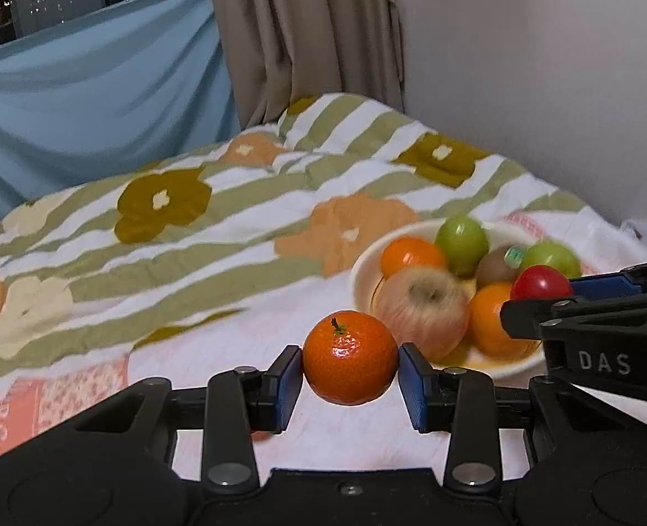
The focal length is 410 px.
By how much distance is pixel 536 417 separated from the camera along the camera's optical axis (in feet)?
0.280

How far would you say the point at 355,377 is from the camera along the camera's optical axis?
0.134 metres

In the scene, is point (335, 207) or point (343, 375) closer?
point (343, 375)

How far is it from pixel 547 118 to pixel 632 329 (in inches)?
42.75

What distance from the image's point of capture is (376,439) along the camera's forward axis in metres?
0.274

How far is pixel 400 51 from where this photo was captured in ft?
4.530

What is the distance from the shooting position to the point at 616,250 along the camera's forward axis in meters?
0.364

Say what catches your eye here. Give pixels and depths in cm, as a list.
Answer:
- tangerine (349, 357): 13.5 cm

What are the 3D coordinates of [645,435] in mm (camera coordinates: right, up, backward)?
(63, -34, -58)

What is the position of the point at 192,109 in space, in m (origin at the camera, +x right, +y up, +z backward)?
(-0.485, 0.557, -1.399)

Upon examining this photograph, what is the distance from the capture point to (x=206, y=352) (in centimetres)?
36.2

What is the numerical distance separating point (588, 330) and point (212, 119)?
1539 mm

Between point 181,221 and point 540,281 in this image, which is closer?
point 540,281

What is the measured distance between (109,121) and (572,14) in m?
1.456

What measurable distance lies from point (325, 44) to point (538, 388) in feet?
4.480

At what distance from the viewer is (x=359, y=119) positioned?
3.688 feet

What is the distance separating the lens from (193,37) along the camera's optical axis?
1.261m

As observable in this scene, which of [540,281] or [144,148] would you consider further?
[144,148]
